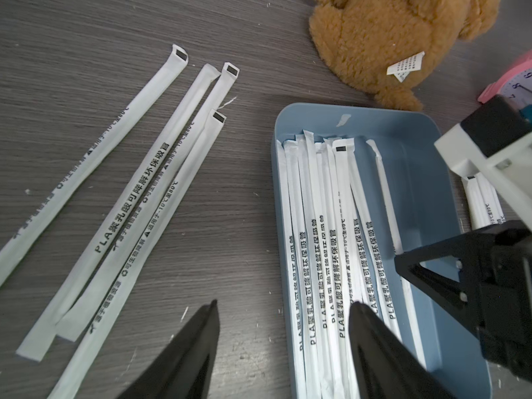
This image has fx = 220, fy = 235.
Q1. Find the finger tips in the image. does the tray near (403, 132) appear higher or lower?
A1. higher

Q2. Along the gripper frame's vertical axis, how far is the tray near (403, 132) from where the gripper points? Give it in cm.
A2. up: 3 centimeters

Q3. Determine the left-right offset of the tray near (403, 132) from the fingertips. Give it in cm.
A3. right: 14 centimeters

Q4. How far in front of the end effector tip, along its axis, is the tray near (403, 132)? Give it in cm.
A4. 19 centimeters

